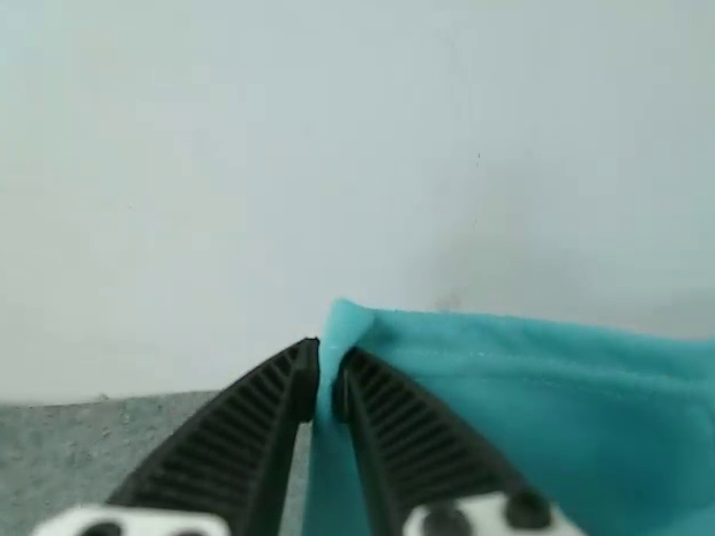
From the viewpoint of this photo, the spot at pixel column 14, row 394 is 454 millimetres away.
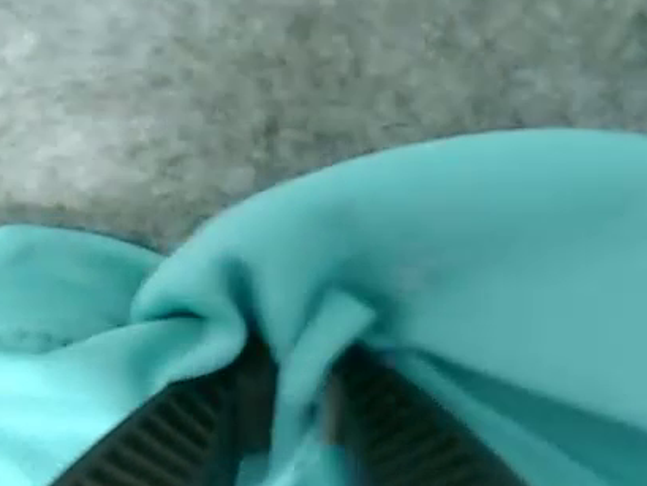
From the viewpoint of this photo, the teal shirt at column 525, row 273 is 123 millimetres away.
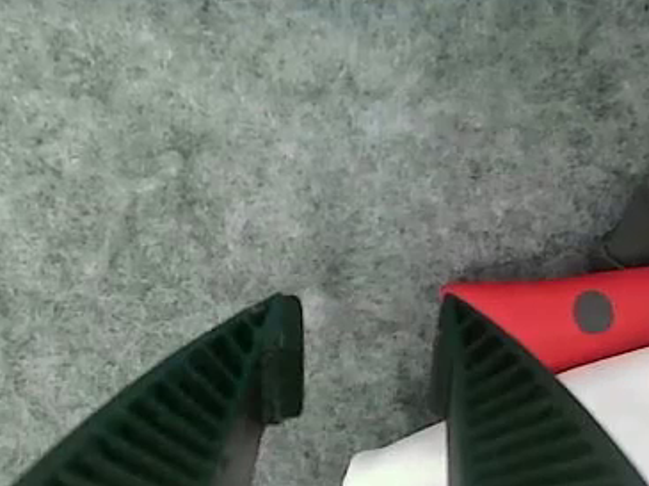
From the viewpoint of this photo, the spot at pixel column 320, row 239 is 195 millimetres away.
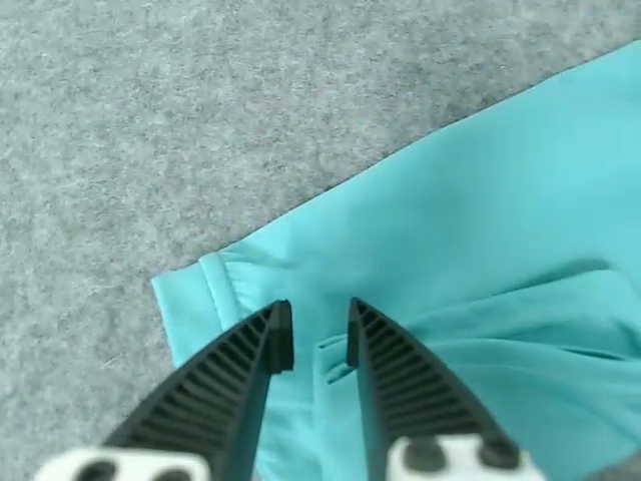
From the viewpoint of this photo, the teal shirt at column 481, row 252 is 179 millimetres away.
